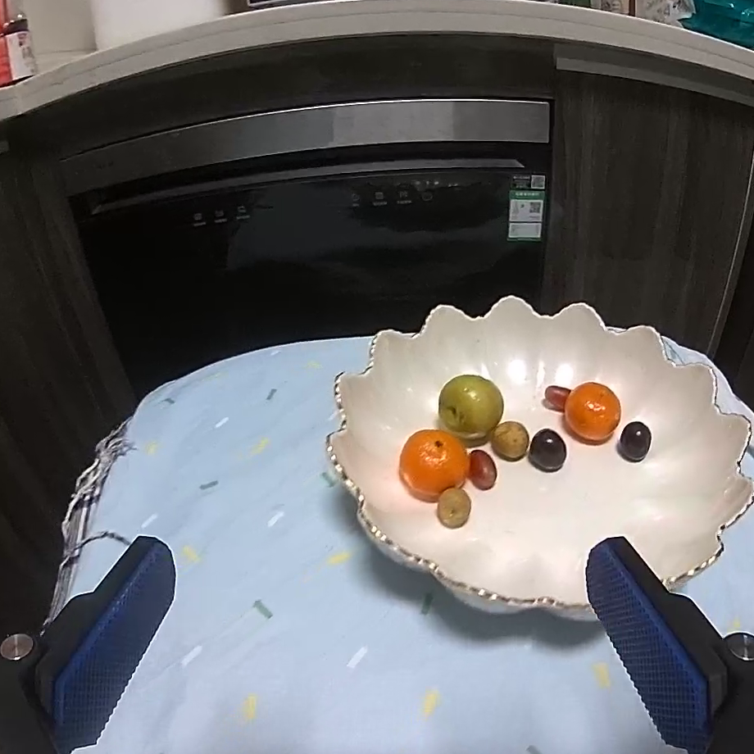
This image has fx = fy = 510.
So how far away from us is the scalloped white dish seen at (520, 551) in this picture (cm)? 29.3cm
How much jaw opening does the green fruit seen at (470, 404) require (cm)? 4.6cm
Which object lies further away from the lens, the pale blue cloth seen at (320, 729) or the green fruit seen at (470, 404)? the green fruit
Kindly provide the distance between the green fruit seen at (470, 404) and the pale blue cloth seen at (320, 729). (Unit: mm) 231mm
